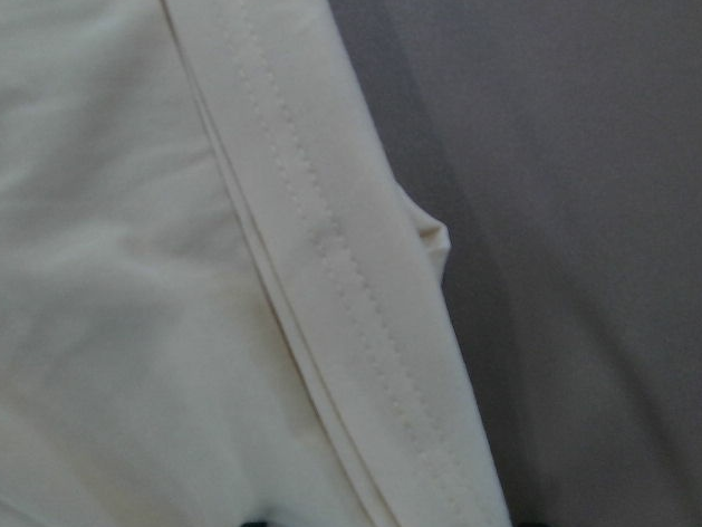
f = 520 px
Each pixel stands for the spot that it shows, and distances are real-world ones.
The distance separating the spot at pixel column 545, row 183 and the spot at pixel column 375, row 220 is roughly 2 inches.
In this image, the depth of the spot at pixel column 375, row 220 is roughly 5 inches.
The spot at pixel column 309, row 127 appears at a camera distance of 5 inches.
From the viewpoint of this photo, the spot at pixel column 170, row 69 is 5 inches away.
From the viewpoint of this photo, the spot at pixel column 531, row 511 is 6 inches away.
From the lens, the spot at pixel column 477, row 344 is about 6 inches away.
